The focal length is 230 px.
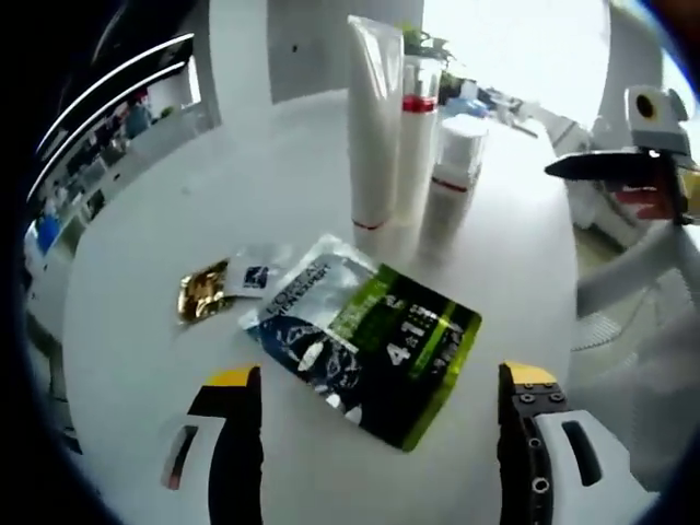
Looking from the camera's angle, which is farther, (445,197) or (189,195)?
(189,195)

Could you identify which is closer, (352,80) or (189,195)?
(352,80)

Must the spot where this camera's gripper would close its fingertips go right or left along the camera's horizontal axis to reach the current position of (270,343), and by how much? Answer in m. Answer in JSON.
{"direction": "left", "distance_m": 0.071}

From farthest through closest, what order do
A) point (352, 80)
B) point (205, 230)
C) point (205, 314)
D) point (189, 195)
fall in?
point (189, 195), point (205, 230), point (205, 314), point (352, 80)

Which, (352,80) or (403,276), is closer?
(352,80)

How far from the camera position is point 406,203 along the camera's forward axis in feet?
0.689

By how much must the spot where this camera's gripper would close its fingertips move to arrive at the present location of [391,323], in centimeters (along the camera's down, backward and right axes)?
(-1.2, -3.8, 1.7)

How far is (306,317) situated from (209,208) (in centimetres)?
24.7

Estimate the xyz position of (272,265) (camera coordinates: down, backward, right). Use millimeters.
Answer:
(-3, -200, -91)

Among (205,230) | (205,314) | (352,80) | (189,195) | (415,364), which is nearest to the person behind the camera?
(352,80)

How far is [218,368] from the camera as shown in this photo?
137mm

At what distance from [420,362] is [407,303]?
4.7 centimetres

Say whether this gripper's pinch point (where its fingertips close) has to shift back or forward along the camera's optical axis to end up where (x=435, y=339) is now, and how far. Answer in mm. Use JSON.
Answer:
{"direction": "forward", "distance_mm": 31}

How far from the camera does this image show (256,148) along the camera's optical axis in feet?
1.330

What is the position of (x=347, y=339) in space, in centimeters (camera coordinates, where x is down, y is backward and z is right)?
(4.9, -15.4, -1.7)

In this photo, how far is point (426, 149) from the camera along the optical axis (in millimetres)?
176

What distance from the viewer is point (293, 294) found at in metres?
0.178

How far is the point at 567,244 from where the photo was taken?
230mm

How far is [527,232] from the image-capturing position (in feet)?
0.785

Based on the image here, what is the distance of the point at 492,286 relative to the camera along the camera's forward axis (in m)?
0.189

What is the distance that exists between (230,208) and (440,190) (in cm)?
26.5

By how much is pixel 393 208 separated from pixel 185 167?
1.842 feet

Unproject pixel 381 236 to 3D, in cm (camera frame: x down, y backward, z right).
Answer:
(-2.7, -19.6, 0.8)

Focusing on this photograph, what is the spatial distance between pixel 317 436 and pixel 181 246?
269 millimetres

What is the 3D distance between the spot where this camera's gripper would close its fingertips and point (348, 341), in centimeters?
3.1

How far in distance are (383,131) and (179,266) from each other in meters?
0.253

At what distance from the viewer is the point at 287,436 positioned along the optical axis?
0.369ft
